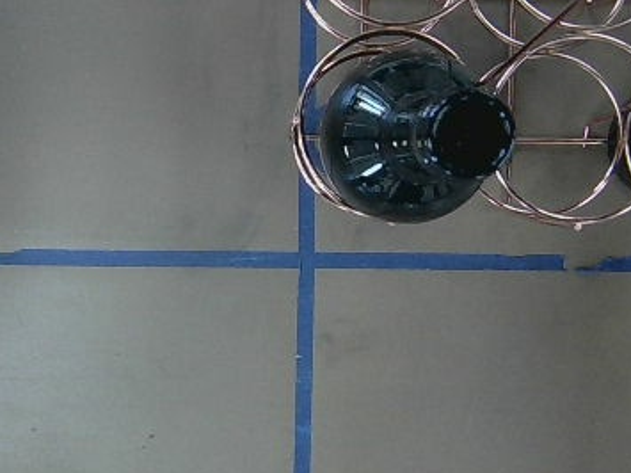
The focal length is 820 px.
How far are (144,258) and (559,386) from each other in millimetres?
262

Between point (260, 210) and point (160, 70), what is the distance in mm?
103

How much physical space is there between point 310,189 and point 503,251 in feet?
0.399

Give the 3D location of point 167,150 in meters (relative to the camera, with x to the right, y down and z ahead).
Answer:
(-0.089, -0.052, 0.488)

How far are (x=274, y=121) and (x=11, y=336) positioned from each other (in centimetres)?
20.7

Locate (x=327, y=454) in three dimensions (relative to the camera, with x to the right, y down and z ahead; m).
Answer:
(0.007, 0.133, 0.506)

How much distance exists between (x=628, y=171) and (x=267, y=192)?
0.673 feet

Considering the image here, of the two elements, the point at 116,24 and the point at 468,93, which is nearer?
the point at 468,93

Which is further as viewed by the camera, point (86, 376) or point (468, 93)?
point (86, 376)

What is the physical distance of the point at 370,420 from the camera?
0.506m

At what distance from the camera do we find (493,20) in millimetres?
494

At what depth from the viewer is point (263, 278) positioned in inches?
19.56

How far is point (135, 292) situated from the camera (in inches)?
19.44

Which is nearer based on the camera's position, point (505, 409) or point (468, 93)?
point (468, 93)

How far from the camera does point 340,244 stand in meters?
0.498

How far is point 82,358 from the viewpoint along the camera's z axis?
49.5cm

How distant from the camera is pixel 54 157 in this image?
485 mm

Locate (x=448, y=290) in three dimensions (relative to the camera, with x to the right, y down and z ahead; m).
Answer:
(0.080, 0.033, 0.503)

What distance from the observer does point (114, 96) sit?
484 millimetres

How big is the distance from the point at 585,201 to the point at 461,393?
0.443 feet

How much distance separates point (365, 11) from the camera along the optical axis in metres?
0.486
